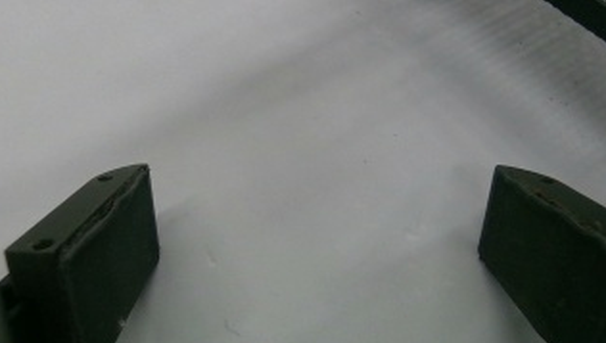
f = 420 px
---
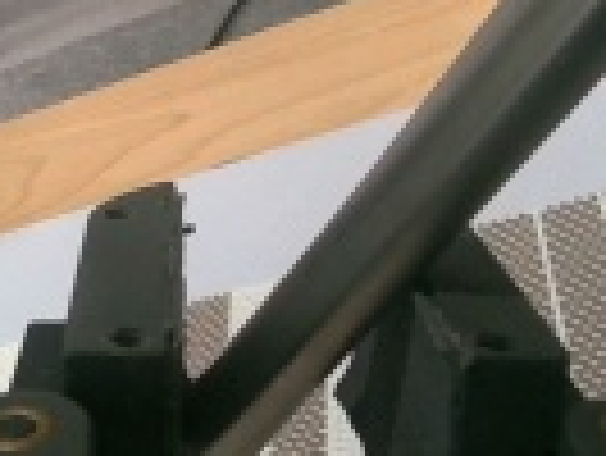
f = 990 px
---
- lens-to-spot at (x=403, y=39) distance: 30 centimeters
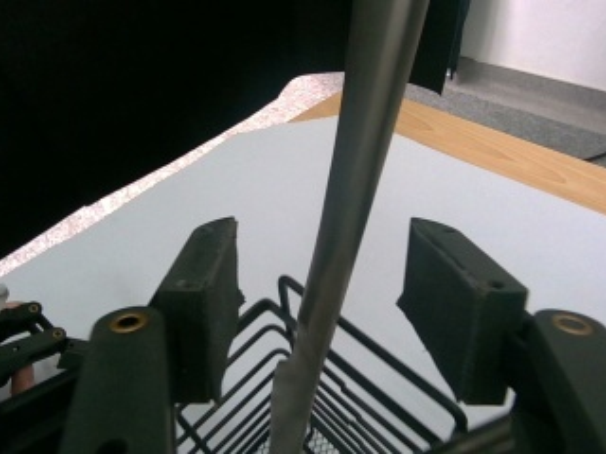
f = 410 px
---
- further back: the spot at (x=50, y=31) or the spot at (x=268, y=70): The spot at (x=268, y=70)
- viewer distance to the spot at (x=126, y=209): 40 centimeters
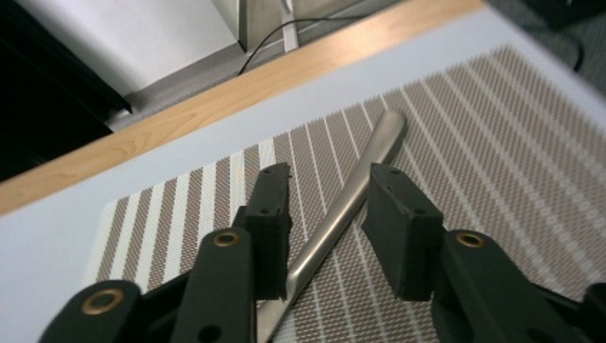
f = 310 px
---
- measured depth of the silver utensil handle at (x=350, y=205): 16 centimeters
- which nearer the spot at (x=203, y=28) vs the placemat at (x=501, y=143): The placemat at (x=501, y=143)
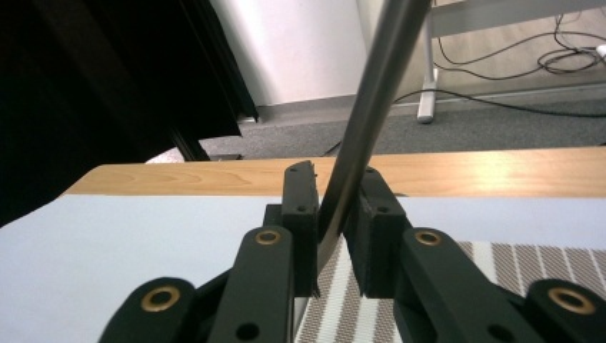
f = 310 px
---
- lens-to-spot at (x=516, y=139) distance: 119 centimeters
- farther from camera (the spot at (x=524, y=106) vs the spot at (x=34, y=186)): The spot at (x=524, y=106)
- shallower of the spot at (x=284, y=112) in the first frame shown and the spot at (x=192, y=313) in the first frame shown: The spot at (x=192, y=313) in the first frame shown
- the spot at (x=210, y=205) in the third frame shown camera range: 39 centimeters
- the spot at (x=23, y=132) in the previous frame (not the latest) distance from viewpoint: 121 centimeters
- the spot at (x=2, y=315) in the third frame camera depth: 23 centimeters
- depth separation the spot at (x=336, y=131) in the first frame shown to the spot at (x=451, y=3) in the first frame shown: 3 centimeters
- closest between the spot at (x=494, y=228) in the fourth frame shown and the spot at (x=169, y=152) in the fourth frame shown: The spot at (x=494, y=228) in the fourth frame shown
